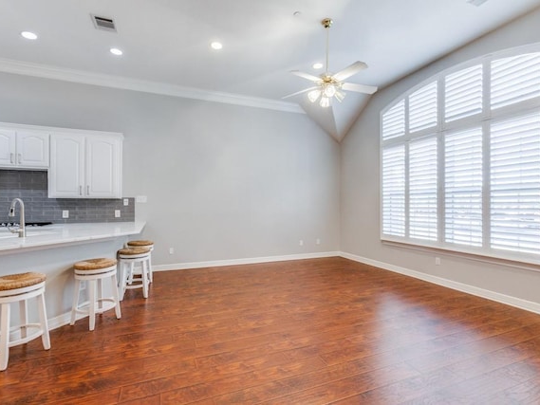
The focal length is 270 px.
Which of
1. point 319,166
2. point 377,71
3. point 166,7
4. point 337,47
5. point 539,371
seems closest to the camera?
point 539,371

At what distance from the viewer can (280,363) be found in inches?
86.2

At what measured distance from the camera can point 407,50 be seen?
3.97 meters

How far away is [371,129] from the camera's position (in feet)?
18.4

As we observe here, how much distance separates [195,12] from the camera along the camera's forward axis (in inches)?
122

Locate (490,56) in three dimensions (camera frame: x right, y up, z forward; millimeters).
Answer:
(2874, 1907, 3579)

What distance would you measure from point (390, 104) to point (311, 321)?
419 centimetres

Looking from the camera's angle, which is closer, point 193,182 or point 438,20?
point 438,20

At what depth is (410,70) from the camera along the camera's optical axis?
15.1 feet

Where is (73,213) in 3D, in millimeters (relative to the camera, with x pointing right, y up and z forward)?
(-3329, -194, 4603)

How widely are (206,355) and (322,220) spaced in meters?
4.51

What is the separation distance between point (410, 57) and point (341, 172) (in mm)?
2811

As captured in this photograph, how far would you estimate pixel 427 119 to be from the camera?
176 inches

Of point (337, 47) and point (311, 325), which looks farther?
point (337, 47)

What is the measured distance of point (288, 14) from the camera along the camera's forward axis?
3.10 metres

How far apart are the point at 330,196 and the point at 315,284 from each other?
2665mm

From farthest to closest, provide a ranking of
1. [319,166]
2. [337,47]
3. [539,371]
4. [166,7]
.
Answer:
1. [319,166]
2. [337,47]
3. [166,7]
4. [539,371]

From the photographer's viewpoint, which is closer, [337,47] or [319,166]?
[337,47]

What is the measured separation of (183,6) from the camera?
2.98m

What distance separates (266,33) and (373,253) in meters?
4.38

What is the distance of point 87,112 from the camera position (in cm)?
469

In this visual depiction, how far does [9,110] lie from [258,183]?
14.1 feet

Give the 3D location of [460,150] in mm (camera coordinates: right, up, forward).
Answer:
(2769, 757, 3979)
